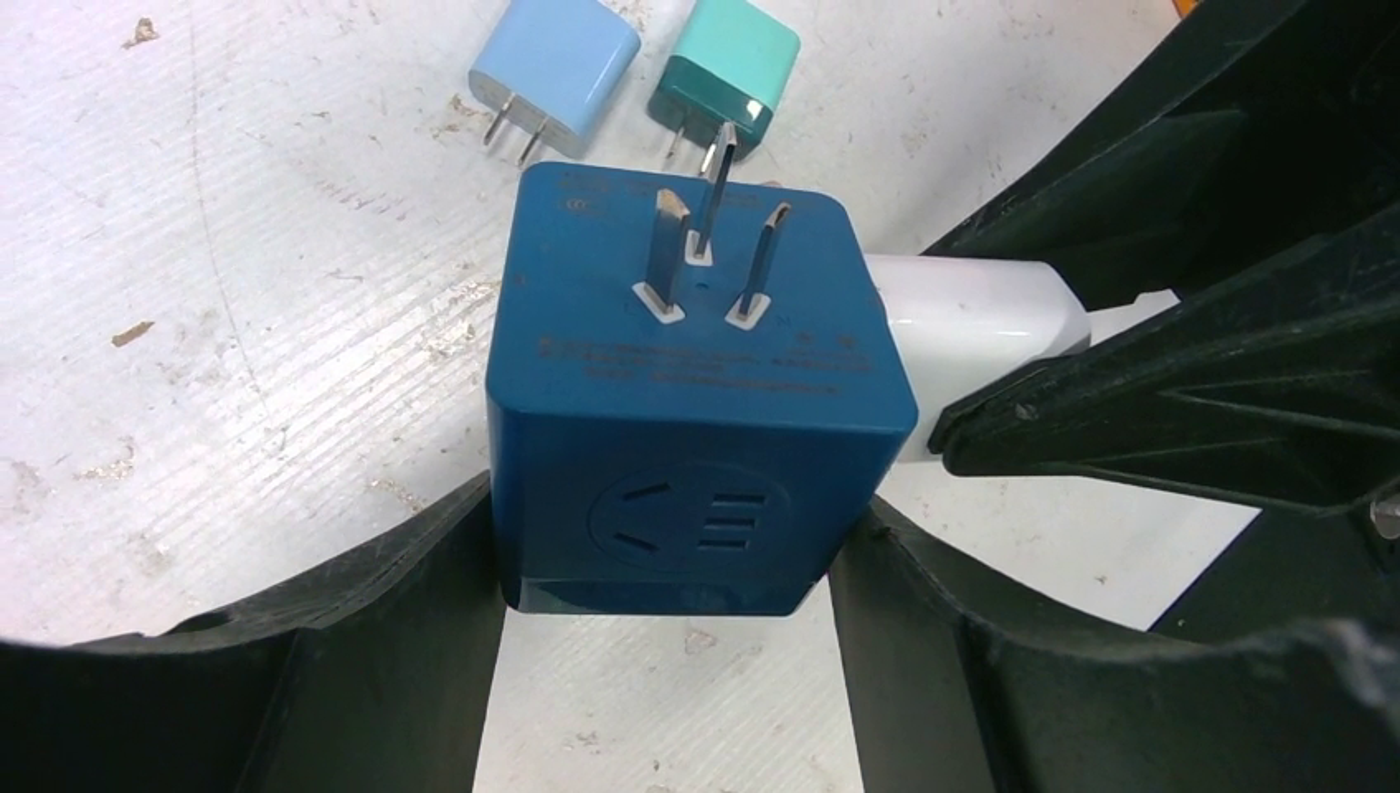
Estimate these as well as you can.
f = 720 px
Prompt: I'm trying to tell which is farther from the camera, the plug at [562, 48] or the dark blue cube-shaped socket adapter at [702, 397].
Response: the plug

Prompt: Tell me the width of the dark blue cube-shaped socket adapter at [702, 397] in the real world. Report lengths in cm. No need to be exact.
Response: 6 centimetres

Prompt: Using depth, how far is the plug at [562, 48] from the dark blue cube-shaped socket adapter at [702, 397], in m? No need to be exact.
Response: 0.18 metres

